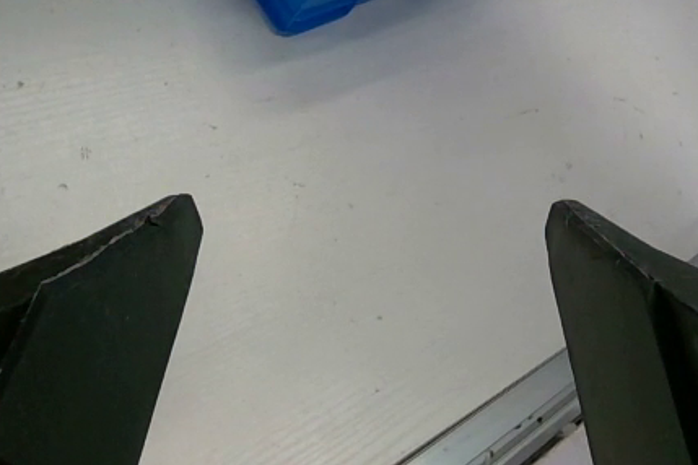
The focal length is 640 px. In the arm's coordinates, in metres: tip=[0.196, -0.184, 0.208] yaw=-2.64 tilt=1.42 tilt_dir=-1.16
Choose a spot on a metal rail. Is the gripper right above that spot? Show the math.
Metal rail: at (536, 410)
Going straight down, the gripper lands at: (169, 350)
Offset right in the picture ≈ 0.222 m
Offset up in the picture ≈ -0.013 m
Picture right, in the arm's axes = (cos(yaw), sin(yaw)) = (cos(-2.64), sin(-2.64)) = (-0.877, -0.481)
Picture up, in the arm's axes = (-sin(yaw), cos(yaw)) = (0.481, -0.877)
Move = offset right * picture right + offset up * picture up = 0.222 * (-0.877, -0.481) + (-0.013) * (0.481, -0.877) = (-0.201, -0.095) m
Target = tip + move = (0.196, -0.184) + (-0.201, -0.095) = (-0.005, -0.279) m
Distance to move = sqrt((-0.201)^2 + (-0.095)^2) = 0.222 m
Lined up (within 0.02 m)? 0.222 >= 0.02, so no
